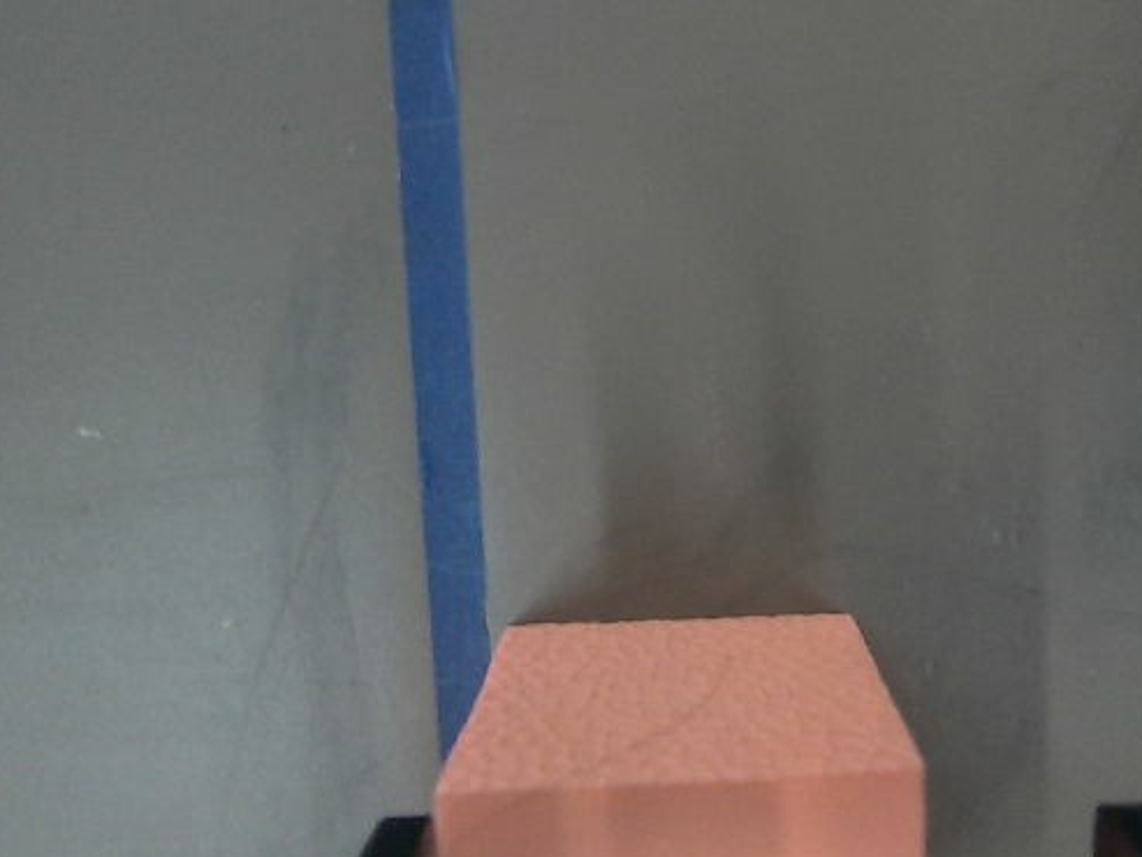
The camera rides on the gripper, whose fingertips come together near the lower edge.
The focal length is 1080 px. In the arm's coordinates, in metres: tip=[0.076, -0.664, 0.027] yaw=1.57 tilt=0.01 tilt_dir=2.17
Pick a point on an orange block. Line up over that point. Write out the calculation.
Orange block: at (682, 802)
Spot straight below the gripper: (759, 835)
Offset right in the picture: about -0.011 m
Offset up in the picture: about 0.020 m
Picture right, in the arm's axes = (cos(yaw), sin(yaw)) = (cos(1.57), sin(1.57)) = (0.001, 1.000)
Picture up, in the arm's axes = (-sin(yaw), cos(yaw)) = (-1.000, 0.001)
Move = offset right * picture right + offset up * picture up = -0.011 * (0.001, 1.000) + 0.020 * (-1.000, 0.001) = (-0.020, -0.011) m
Target = tip + move = (0.076, -0.664) + (-0.020, -0.011) = (0.056, -0.675) m
Length of the move = sqrt((-0.020)^2 + (-0.011)^2) = 0.023 m
Already lined up (within 0.02 m)? 0.023 >= 0.02, so no
